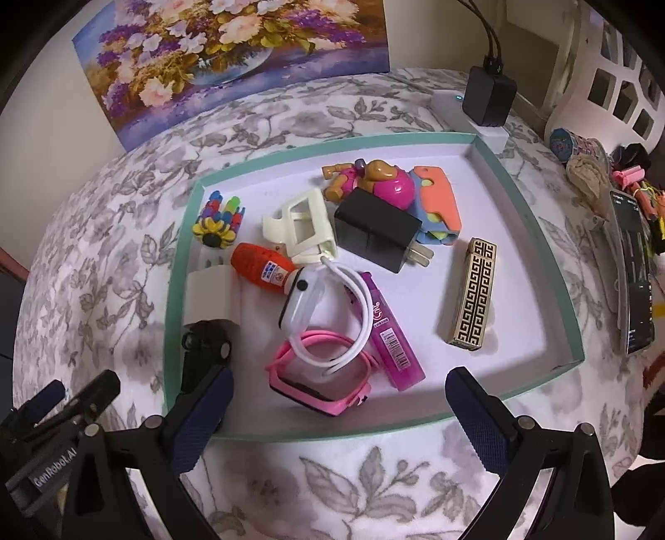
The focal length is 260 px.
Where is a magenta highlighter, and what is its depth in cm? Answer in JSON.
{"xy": [405, 372], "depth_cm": 14.4}
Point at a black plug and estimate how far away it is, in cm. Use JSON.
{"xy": [377, 231], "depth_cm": 14.9}
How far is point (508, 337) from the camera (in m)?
0.152
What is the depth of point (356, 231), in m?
0.158
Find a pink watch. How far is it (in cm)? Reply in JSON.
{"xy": [299, 392], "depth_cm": 13.9}
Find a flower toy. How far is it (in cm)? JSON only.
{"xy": [215, 227], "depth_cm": 18.1}
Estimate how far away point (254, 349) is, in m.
0.172
